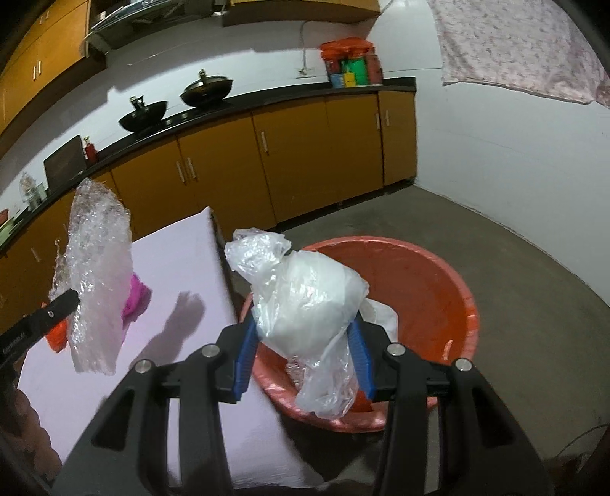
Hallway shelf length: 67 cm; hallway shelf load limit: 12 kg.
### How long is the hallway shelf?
67 cm

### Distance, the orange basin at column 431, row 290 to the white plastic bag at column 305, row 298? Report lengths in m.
Around 0.28 m.

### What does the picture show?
A gripper holds a crumpled plastic bag over a large orange basin in a kitchen.

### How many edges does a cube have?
12 edges

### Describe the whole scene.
A kitchen with brown cabinets and a dark countertop curves around a grey floor and white walls. In front, a gripper with blue tips holds a crumpled plastic bag above a large orange basin. To the left, another gripper holds a clear plastic bag over a table covered with a pale cloth.

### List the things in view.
Plastic bags, a basin, a cloth-covered table, cabinets, two dark pans, a counter, a patterned curtain and gripper jaws.

